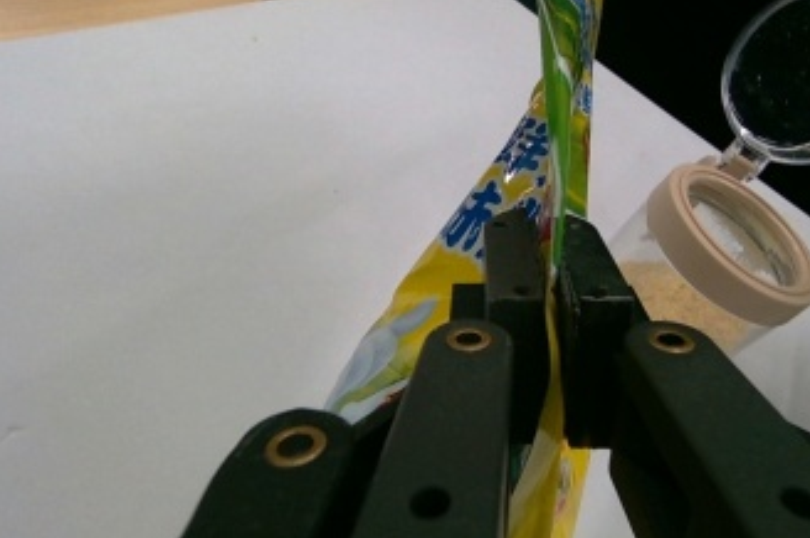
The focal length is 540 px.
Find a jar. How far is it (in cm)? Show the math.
Position in the image: (712, 255)
Edge pixels: (648, 199), (773, 325)
Span in the image = √((773 − 648)² + (325 − 199)²) = 177 px
True span ≈ 7.1 cm
Distance = focal length × true span / span in the image = 540 × 7.1 / 177 = 21.7 cm
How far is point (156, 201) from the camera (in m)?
0.223
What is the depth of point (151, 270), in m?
0.203
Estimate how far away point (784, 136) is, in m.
0.255
